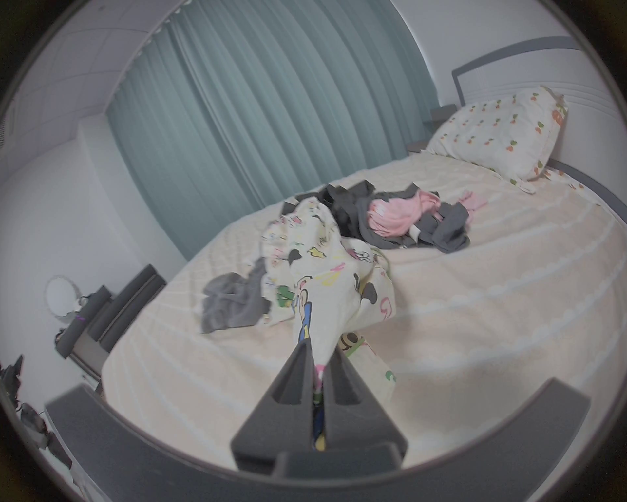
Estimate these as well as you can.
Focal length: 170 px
What's the straight distance from the surface at <461, 209> over to the surface at <241, 184> (cm)?
Just about 158.2 cm.

Need depth of the surface at <461, 209> from the camera. I need it in cm.
Around 24.0 cm.

Does the camera see the surface at <429, 226> at a greater distance than the surface at <251, 108>?
no

I need the actual distance from the surface at <361, 164> to the surface at <251, 108>, not the on-screen one. I need it in cm.
Roughly 98.9 cm in a straight line.

In three-dimensional space, how far apart are the surface at <221, 129> and the surface at <259, 143> (cm)?
It comes to 38.0 cm.

Looking at this photo, what's the depth of the surface at <241, 184> (cm)?
Depth: 141.2 cm.

Estimate depth: the surface at <259, 143>. I need it in cm.
It's 120.4 cm away.

camera to the surface at <221, 129> distance pls
I need it in cm.
That's 114.0 cm.

